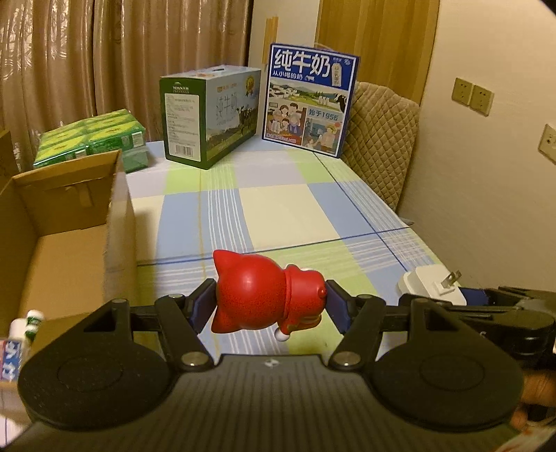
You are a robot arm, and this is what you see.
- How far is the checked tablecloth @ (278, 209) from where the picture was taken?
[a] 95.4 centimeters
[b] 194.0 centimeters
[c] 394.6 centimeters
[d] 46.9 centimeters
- d
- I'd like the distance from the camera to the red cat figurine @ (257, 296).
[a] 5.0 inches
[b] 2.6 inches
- a
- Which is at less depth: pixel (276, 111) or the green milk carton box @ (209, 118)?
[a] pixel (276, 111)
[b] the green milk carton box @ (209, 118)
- b
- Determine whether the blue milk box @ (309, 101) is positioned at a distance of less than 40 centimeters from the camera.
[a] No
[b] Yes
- a
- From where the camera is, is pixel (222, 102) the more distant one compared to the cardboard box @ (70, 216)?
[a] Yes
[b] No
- a
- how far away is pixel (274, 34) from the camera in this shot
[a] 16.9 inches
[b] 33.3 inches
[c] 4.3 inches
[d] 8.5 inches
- b
